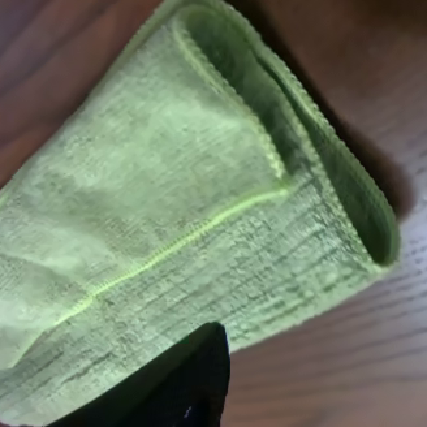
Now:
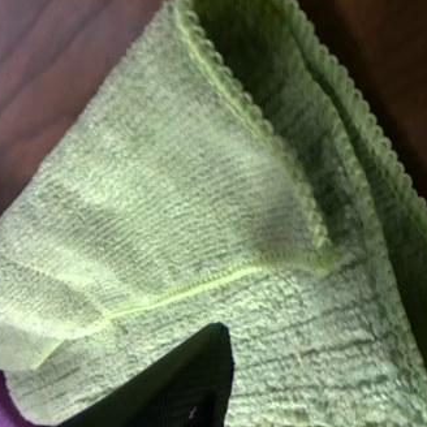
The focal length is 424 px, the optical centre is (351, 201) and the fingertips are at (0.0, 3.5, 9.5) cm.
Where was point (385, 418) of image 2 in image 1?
[338, 275]
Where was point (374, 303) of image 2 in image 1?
[322, 205]
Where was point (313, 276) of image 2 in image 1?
[276, 205]
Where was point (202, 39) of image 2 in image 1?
[194, 47]
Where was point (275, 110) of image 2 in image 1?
[238, 91]
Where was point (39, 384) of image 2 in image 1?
[17, 382]
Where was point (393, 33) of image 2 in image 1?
[311, 36]
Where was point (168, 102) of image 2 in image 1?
[165, 90]
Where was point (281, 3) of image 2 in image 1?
[238, 21]
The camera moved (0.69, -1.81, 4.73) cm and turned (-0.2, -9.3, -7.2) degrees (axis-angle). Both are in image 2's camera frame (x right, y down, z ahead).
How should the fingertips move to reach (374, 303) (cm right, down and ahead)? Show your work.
In image 1: (322, 205)
Lens distortion: small
Without the rotation = (322, 205) rotated by (0.2, 9.3, 7.2) degrees = (391, 204)
Shift in y = 204 − 303 = -99 px
Pixels from centre = 204 − 201 = 3 px
Depth = (focal length × move down − pixels from centre × move ahead) / shift = (424 × (-1.81) − 3 × 4.73) / (-99) = (-767.44 − 14.19) / (-99) = -781.63 / (-99) = 7.9 cm
Right of the camera = (x − centre x) × depth / focal length = (374 − 351) × 7.9 / 424 = 0.4 cm
Down from the camera = (y − centre y) × depth / focal length = (303 − 201) × 7.9 / 424 = 1.9 cm
Offset = (right, down, depth) − fingertips = (0.4, 1.9, 7.9) − (0.0, 3.5, 9.5) = (0.4, -1.6, -1.6) cm
Is that point where the fingertips would close? no
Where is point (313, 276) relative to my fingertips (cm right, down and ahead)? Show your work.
In image 1: (276, 205)
Lens distortion: small
Without the rotation = (276, 205) rotated by (0.2, 9.3, 7.2) degrees = (346, 198)
Shift in y = 198 − 276 = -78 px
Pixels from centre = 198 − 201 = -3 px
Depth = (focal length × move down − pixels from centre × move ahead) / shift = (424 × (-1.81) − (-3) × 4.73) / (-78) = (-767.44 − (-14.19)) / (-78) = -753.25 / (-78) = 9.7 cm
Right of the camera = (x − centre x) × depth / focal length = (313 − 351) × 9.7 / 424 = -0.9 cm
Down from the camera = (y − centre y) × depth / focal length = (276 − 201) × 9.7 / 424 = 1.7 cm
Offset = (right, down, depth) − fingertips = (-0.9, 1.7, 9.7) − (0.0, 3.5, 9.5) = (-0.9, -1.8, 0.2) cm
Is that point where the fingertips would close? maybe
